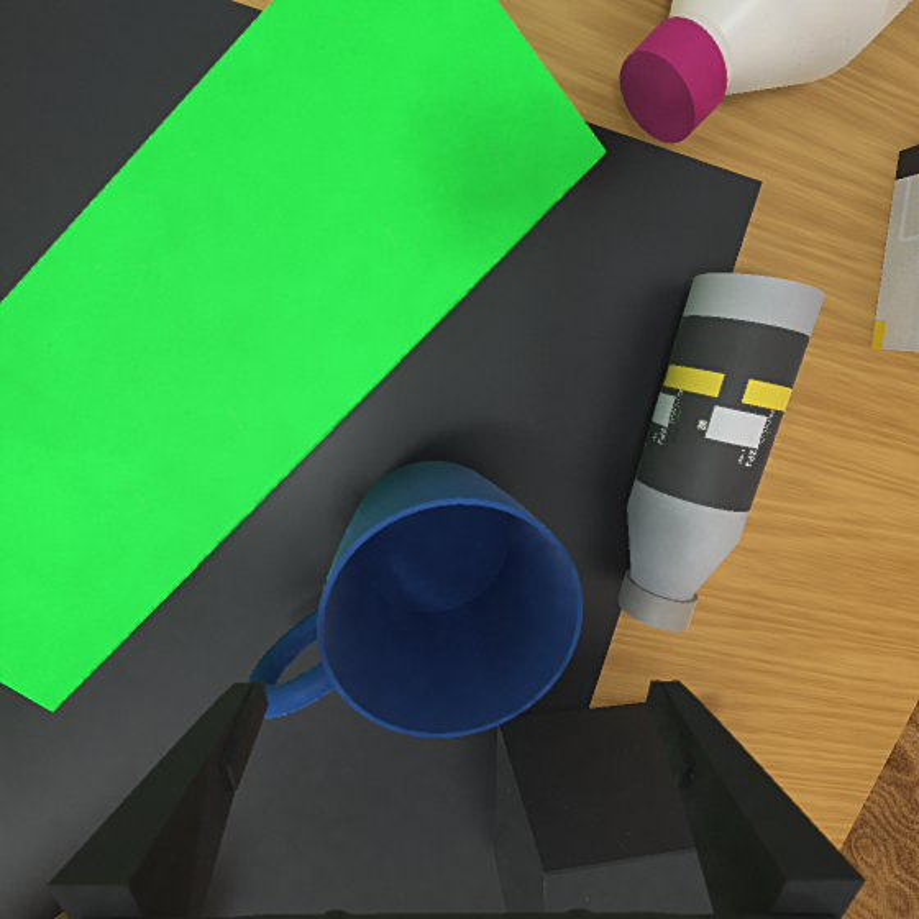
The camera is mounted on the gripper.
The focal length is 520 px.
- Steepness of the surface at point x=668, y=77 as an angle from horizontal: 89 degrees
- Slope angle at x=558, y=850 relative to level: 90 degrees
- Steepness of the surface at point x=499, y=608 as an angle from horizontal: 83 degrees
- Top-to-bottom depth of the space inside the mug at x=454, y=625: 6.3 cm
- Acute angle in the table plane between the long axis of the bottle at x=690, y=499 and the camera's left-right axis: 78 degrees
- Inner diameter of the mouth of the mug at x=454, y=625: 7.9 cm
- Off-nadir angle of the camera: 17 degrees
